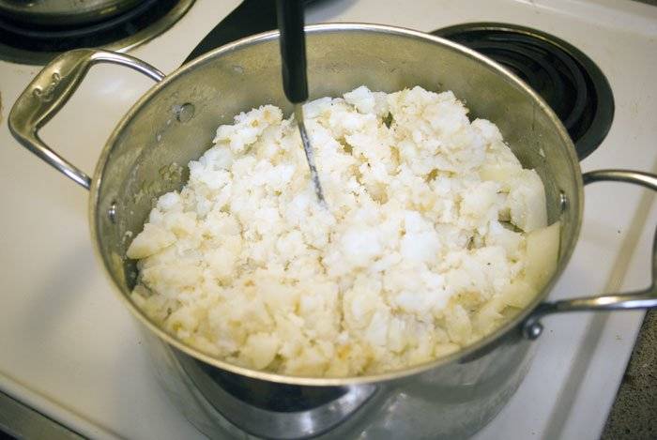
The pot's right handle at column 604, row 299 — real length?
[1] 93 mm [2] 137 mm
1
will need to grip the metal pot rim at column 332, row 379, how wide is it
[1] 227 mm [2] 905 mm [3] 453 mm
1
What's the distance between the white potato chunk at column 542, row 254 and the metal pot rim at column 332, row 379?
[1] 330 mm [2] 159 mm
2
